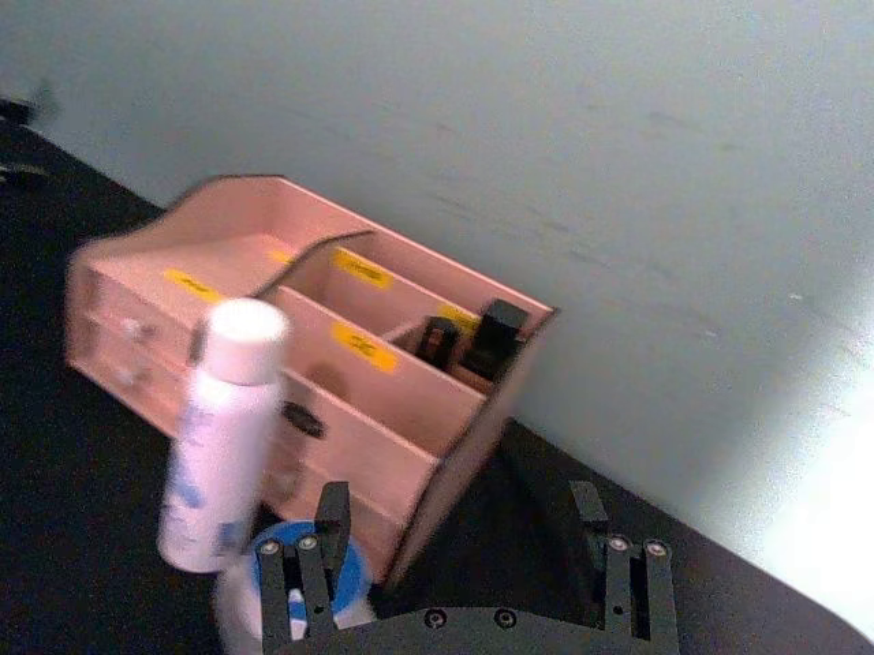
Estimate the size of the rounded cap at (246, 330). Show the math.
Actual span ≈ 3.9 cm
Edges: (231, 383), (255, 300)
Span in pixels = √((255 - 231)² + (383 - 300)²) = 86 px
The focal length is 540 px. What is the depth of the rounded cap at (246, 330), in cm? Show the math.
Distance from the camera = focal length · actual span / span in pixels = 540 · 3.9 / 86 = 24.5 cm
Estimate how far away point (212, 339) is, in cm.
22.8
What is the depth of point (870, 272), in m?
0.369
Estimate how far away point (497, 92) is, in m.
0.454
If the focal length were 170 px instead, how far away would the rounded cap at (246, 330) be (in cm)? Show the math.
Distance from the camera = focal length · actual span / span in pixels = 170 · 3.9 / 86 = 7.7 cm
